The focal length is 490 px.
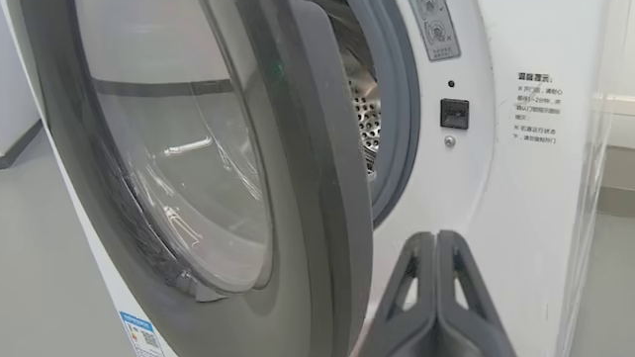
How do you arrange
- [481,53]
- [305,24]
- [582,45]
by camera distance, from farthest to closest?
[481,53]
[582,45]
[305,24]

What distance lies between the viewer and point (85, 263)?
1102mm

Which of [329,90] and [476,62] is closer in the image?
[329,90]

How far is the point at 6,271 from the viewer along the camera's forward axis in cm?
113.1

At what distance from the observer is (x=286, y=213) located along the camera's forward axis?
0.224 meters

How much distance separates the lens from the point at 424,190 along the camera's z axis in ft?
1.278

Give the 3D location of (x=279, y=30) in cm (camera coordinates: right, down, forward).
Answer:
(-1.4, -5.6, 18.9)

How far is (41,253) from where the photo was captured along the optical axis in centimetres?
117.3

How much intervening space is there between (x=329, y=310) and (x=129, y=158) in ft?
1.187

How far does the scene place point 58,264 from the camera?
3.662 feet

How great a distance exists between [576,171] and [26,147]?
162.6 centimetres

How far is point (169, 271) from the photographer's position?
52.5 centimetres

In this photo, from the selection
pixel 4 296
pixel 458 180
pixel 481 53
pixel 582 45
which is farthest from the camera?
pixel 4 296

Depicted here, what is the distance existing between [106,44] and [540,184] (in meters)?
0.388

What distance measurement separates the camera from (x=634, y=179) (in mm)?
954

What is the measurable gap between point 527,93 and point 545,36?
0.038 metres

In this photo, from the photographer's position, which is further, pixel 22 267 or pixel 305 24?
pixel 22 267

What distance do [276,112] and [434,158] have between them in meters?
0.202

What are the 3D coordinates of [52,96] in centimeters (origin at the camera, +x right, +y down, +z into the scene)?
(-25.4, -8.1, 52.9)

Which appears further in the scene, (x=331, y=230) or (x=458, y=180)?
(x=458, y=180)

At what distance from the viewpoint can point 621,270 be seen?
0.819 m

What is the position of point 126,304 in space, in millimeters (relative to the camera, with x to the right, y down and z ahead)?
(-249, 167, 711)

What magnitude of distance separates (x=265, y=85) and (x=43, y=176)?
1.465m
